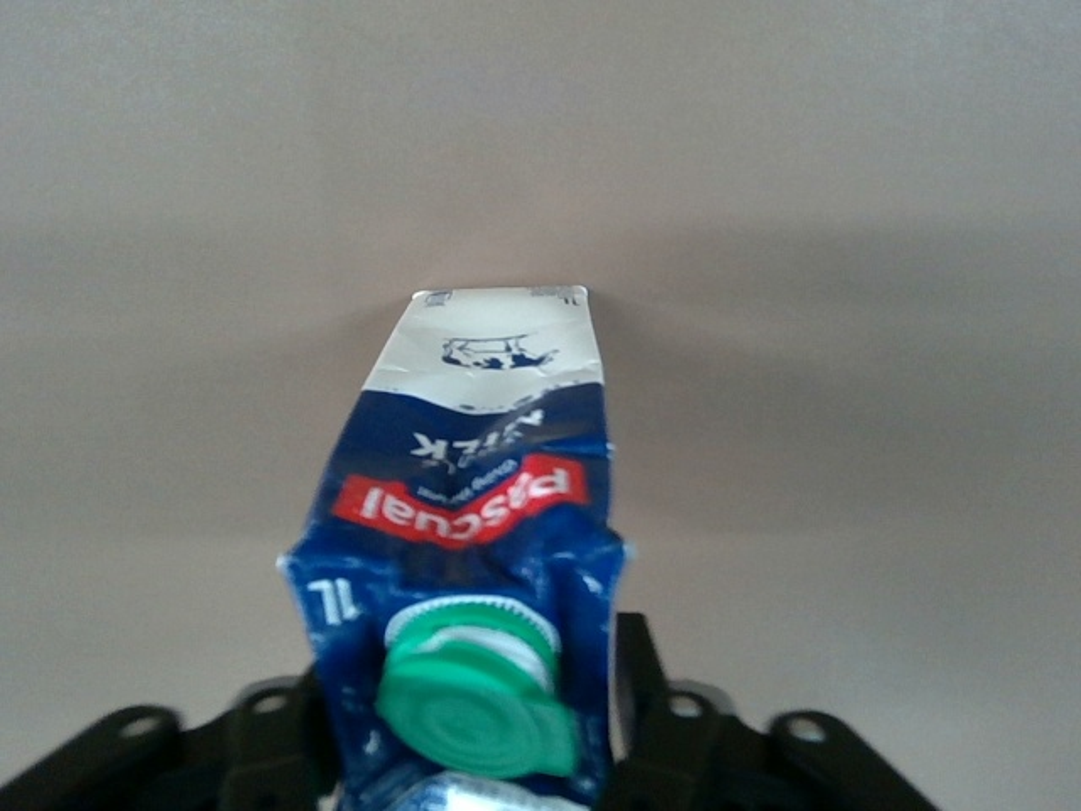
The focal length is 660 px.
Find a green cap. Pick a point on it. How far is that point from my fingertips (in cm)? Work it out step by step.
Where the fingertips would meet: pixel (501, 646), depth ≈ 16.4 cm
Green cap: pixel (467, 688), depth ≈ 10.6 cm
Forward = object depth − fingertip depth = 10.6 − 16.4 = -5.8 cm
Right of the fingertips ≈ -0.2 cm
Down from the fingertips ≈ -1.4 cm
Distance = √(forward² + right² + down²) = √((-5.8)² + (-0.2)² + (-1.4)²) = 6.0 cm
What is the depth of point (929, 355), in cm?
29.3
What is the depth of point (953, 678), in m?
0.38
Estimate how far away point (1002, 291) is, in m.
0.28
